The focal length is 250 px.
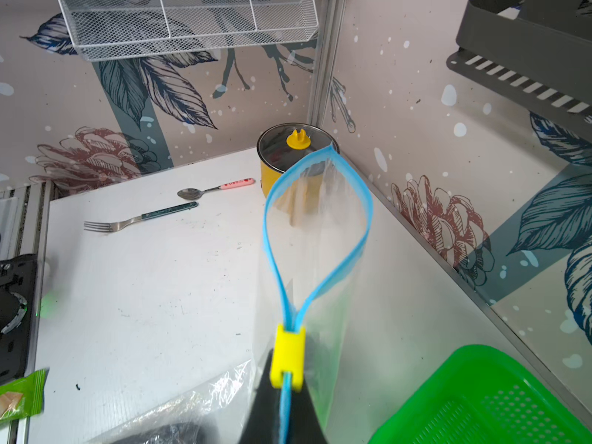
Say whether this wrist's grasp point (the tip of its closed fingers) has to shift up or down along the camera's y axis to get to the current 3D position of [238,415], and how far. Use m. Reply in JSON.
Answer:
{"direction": "down", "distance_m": 0.204}

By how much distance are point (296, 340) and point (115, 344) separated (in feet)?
1.446

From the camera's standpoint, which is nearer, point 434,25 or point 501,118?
point 501,118

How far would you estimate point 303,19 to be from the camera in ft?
1.720

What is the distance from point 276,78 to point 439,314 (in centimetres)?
64.2

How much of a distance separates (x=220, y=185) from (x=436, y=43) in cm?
51.1

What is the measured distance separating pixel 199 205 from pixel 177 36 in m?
0.308

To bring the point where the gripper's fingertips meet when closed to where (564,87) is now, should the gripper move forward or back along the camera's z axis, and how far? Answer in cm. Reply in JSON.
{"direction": "forward", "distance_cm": 13.3}

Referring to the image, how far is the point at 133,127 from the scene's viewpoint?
1.888ft

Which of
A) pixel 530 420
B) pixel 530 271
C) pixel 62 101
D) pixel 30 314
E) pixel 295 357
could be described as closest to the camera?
pixel 295 357

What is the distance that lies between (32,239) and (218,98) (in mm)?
491

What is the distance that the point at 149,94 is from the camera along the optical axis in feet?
1.792

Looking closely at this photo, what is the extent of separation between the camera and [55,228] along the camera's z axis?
48.7 cm

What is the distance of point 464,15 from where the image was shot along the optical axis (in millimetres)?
270

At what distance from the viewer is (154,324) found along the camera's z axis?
0.403 metres

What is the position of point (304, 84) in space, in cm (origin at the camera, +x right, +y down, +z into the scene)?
(2.4, -37.5, 72.8)

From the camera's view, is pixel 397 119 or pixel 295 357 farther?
pixel 397 119

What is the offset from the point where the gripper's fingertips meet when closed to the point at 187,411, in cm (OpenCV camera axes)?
(-14.7, 19.8, 24.7)

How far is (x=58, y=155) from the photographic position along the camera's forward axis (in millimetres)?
534

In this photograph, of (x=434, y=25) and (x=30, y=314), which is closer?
(x=30, y=314)

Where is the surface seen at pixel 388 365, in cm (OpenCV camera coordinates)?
(14.7, 21.3, 40.9)

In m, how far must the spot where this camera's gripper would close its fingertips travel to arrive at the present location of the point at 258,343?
0.334

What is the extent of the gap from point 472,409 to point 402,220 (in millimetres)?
350

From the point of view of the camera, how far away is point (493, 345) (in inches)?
17.65

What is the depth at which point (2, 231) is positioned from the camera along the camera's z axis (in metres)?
0.468

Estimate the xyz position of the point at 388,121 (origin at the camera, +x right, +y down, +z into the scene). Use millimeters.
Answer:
(216, -221, 598)

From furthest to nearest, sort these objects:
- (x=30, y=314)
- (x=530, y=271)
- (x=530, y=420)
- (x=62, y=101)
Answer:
(x=62, y=101) → (x=530, y=271) → (x=30, y=314) → (x=530, y=420)
